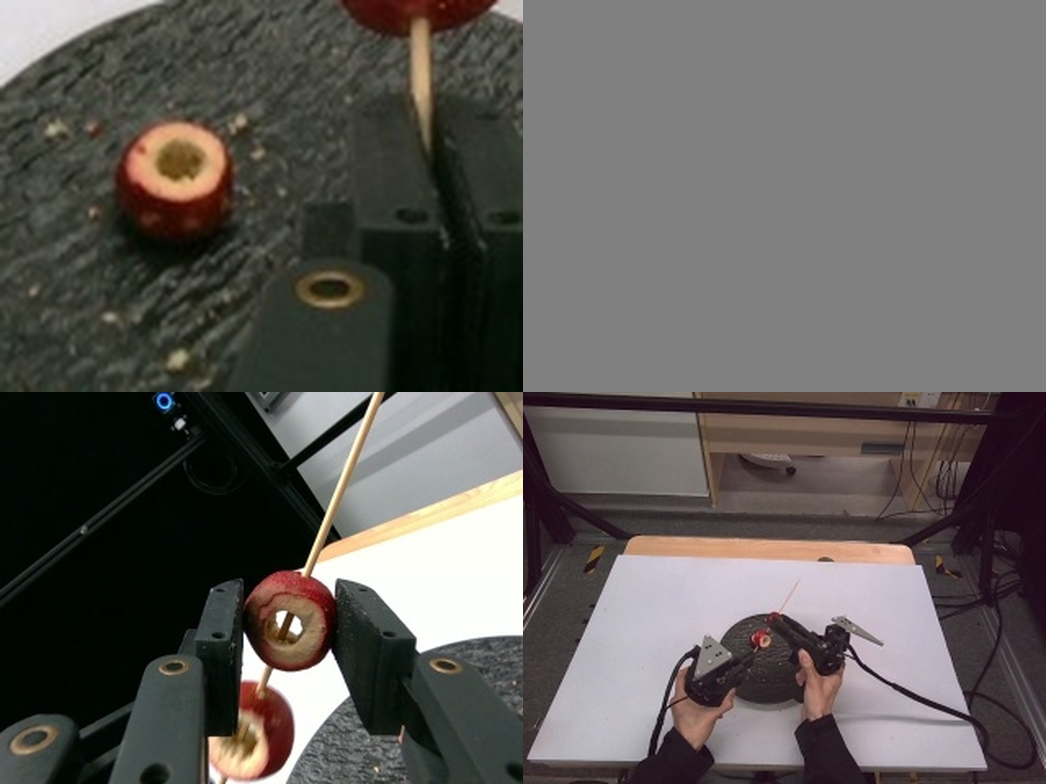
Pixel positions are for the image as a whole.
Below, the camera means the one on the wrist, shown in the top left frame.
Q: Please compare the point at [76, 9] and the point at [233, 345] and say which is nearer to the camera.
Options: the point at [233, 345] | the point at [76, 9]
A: the point at [233, 345]
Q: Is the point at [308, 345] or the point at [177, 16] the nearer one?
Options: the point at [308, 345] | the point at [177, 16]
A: the point at [308, 345]
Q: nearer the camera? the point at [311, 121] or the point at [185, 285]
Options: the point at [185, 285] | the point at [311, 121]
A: the point at [185, 285]
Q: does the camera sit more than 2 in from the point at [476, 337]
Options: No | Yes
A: Yes
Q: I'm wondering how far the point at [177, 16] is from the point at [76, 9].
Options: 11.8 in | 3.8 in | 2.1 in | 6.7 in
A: 2.1 in
